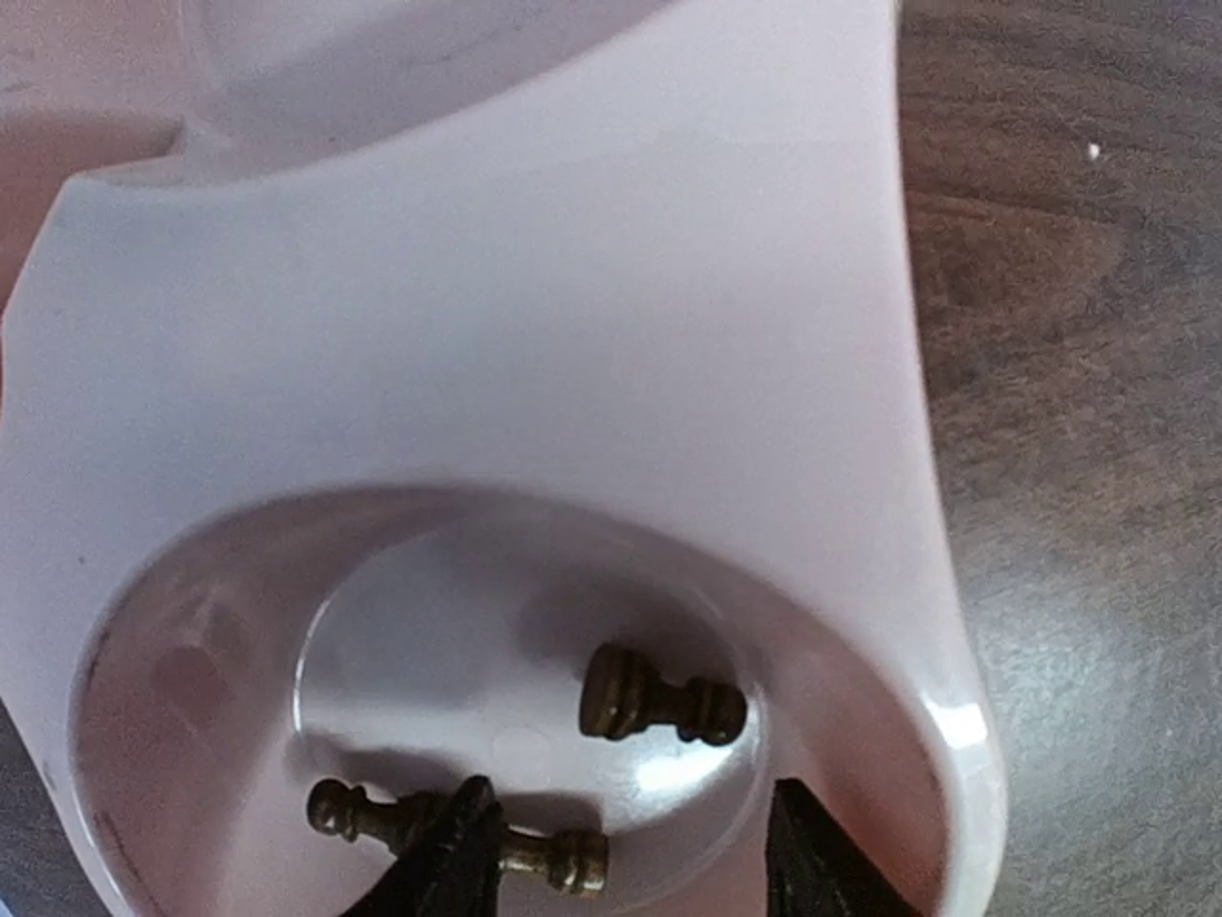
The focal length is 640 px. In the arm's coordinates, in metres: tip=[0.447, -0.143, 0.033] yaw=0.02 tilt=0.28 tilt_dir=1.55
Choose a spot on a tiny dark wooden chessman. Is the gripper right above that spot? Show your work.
Tiny dark wooden chessman: at (625, 696)
Where the gripper would land: (633, 757)
Gap right in the image ≈ -0.002 m
Gap up in the image ≈ 0.016 m
Image right, in the arm's axes = (cos(yaw), sin(yaw)) = (cos(0.02), sin(0.02)) = (1.000, 0.020)
Image up, in the arm's axes = (-sin(yaw), cos(yaw)) = (-0.020, 1.000)
Move = gap right × image right + gap up × image up = -0.002 × (1.000, 0.020) + 0.016 × (-0.020, 1.000) = (-0.002, 0.016) m
Goal = tip + move = (0.447, -0.143) + (-0.002, 0.016) = (0.445, -0.127) m
Length of the move = √((-0.002)² + 0.016²) = 0.016 m
Lined up (within 0.02 m)? 0.016 < 0.02, so yes
